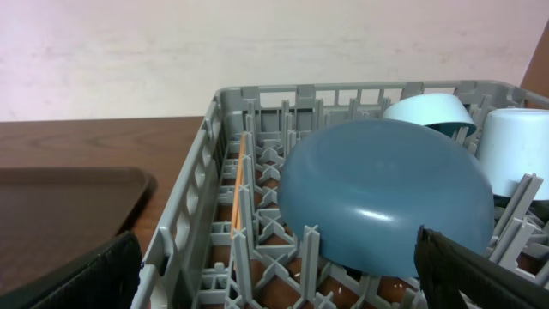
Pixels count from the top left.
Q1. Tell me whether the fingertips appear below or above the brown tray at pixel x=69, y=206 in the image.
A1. below

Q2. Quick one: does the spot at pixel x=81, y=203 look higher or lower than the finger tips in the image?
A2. higher

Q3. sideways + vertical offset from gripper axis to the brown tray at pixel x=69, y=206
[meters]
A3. left: 0.267 meters, down: 0.143 meters

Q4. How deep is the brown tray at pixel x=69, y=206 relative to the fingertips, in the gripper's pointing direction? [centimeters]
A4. about 22.7 centimeters

